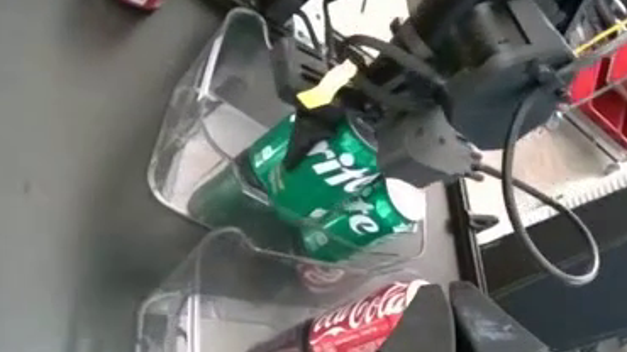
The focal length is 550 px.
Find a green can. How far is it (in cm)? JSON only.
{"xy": [382, 214], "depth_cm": 50.1}
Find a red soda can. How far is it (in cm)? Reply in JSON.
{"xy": [326, 349], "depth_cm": 50.1}
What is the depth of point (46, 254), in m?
0.379
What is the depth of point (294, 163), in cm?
46.0
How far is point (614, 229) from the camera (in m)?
1.526
